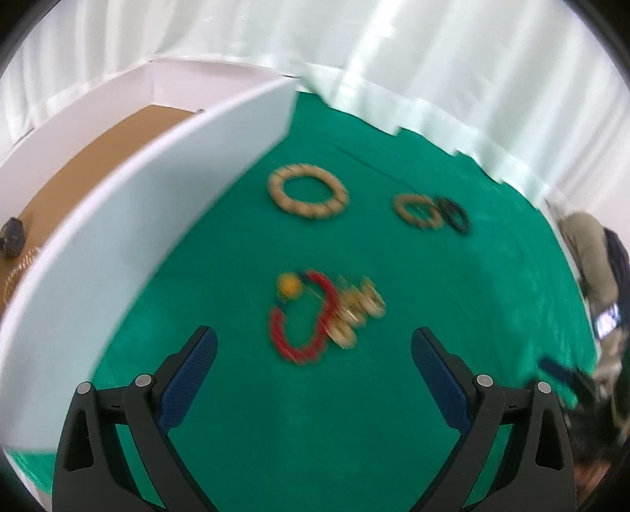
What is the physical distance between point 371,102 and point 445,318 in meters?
0.422

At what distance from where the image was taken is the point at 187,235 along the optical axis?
0.208 m

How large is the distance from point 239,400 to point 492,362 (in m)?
0.269

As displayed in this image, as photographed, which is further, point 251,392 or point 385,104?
point 385,104

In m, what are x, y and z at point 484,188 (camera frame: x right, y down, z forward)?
(0.387, -0.163, 0.432)

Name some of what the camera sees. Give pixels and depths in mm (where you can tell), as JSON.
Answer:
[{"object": "gold coin bracelet", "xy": [358, 311]}, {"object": "white box", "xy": [165, 197], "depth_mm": 156}, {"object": "tan block-bead bracelet", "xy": [308, 191]}, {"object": "smaller tan bracelet", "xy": [417, 211]}, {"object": "red bead bracelet", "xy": [303, 315]}, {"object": "black bracelet", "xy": [455, 215]}]

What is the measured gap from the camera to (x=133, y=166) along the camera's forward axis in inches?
4.42

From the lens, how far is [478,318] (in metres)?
0.236

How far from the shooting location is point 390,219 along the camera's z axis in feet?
0.937

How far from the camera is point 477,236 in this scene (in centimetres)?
32.2

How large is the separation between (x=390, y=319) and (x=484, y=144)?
0.586m

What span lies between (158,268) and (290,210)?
0.143m

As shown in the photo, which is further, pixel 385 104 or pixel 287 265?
pixel 385 104

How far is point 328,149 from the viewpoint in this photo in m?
0.339

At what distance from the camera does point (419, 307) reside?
22.6 centimetres

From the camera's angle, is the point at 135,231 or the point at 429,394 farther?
the point at 429,394

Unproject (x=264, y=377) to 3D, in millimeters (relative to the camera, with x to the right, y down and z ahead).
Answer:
(-36, 86, 162)

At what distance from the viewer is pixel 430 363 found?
0.087 metres
